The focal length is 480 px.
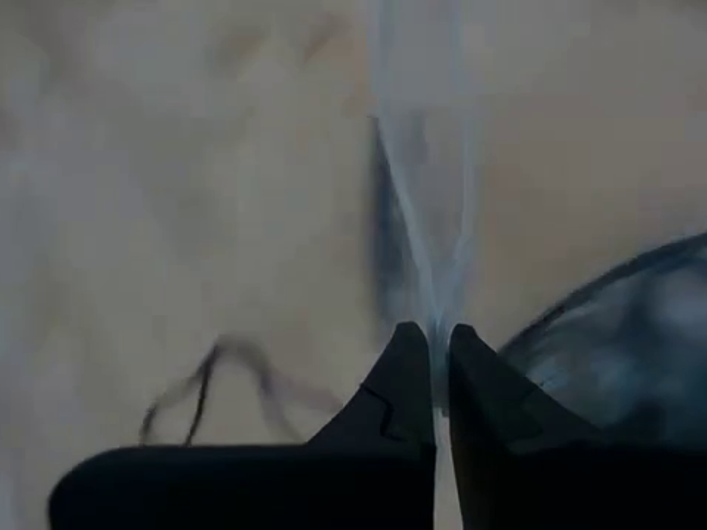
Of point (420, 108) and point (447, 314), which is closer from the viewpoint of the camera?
point (447, 314)

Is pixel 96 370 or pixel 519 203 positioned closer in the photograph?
pixel 519 203

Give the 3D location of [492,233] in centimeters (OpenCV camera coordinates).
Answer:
(6.8, -1.5, 22.9)

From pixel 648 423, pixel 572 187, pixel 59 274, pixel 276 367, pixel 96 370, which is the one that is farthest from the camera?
pixel 59 274

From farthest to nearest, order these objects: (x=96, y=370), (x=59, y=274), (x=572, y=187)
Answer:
(x=59, y=274), (x=96, y=370), (x=572, y=187)

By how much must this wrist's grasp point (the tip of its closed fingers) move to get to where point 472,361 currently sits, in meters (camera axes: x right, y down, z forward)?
(0.004, -0.002, -0.027)

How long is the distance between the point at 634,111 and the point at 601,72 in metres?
0.026

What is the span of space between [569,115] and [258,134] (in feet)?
0.566

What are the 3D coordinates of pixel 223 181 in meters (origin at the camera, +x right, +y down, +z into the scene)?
(-0.077, -0.049, 0.289)

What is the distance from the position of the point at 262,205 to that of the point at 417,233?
0.092 meters

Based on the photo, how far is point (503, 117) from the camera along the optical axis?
239 millimetres

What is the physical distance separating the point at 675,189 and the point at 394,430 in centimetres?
20.9

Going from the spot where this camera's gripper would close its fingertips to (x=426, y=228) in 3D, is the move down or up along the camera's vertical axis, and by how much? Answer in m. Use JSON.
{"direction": "up", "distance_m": 0.037}

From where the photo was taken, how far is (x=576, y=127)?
226mm

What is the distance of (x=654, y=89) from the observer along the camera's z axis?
21.7 centimetres

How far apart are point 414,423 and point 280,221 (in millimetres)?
219

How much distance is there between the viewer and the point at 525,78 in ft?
0.784

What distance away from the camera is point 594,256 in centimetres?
21.1

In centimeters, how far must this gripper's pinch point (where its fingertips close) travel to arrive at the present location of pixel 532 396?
4.1

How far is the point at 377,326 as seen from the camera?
24.0 centimetres

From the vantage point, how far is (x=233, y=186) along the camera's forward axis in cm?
28.6

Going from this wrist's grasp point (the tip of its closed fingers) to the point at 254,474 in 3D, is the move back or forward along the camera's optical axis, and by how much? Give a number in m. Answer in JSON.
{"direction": "back", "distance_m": 0.074}

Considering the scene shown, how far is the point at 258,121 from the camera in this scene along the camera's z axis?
29.0 cm

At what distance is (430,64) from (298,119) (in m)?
0.081

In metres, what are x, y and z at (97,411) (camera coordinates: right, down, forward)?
(-0.149, 0.086, 0.286)

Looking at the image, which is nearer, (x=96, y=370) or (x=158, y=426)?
(x=158, y=426)

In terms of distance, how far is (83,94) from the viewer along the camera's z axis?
0.344 meters
